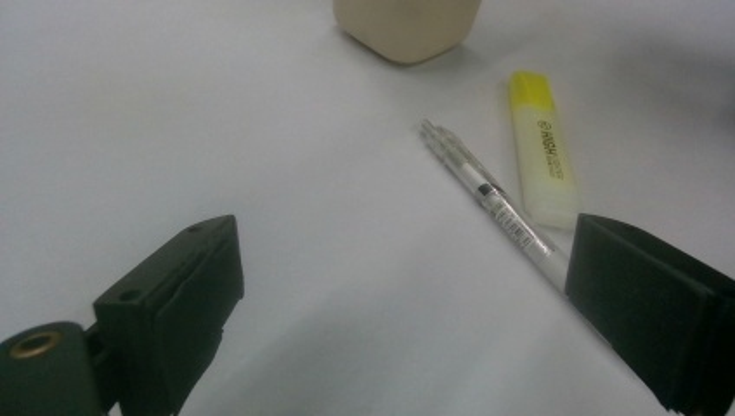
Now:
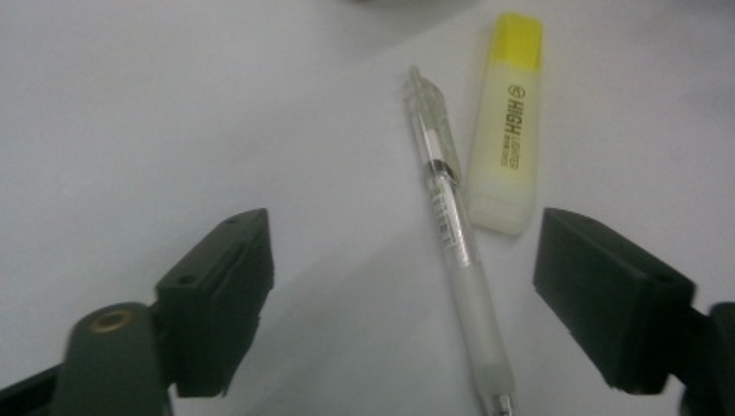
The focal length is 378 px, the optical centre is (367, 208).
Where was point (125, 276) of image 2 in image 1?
[270, 286]
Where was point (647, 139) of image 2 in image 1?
[645, 156]
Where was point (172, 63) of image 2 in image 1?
[265, 122]
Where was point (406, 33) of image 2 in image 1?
[441, 91]
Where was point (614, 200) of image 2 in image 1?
[635, 201]
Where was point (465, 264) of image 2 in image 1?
[547, 254]
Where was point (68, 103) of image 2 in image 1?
[188, 156]
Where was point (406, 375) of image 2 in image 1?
[518, 344]
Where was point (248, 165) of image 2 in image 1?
[347, 194]
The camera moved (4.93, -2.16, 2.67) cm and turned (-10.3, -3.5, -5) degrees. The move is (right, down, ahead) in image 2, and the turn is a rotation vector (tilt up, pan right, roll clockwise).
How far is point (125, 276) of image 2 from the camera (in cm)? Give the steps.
Match in image 1: (270, 286)
Lens distortion: small
With the camera's turn undone = (270, 286) rotated by (10.3, 3.5, 5) degrees = (293, 209)
Parallax in x = 293 - 125 = 168 px
Pixels from centre = 293 - 367 = -74 px
Depth = (focal length * move right - pixels from centre * move ahead) / parallax = (378 * 4.93 - (-74) * 2.67) / 168 = (1863.54 - (-197.58)) / 168 = 2061.12 / 168 = 12.3 cm
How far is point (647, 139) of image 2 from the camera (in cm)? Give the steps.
Match in image 1: (645, 156)
Lens distortion: small
With the camera's turn undone = (645, 156) rotated by (10.3, 3.5, 5) degrees = (701, 108)
Parallax in x = 701 - 647 = 54 px
Pixels from centre = 701 - 367 = 334 px
Depth = (focal length * move right - pixels from centre * move ahead) / parallax = (378 * 4.93 - 334 * 2.67) / 54 = (1863.54 - 891.78) / 54 = 971.76 / 54 = 18.0 cm
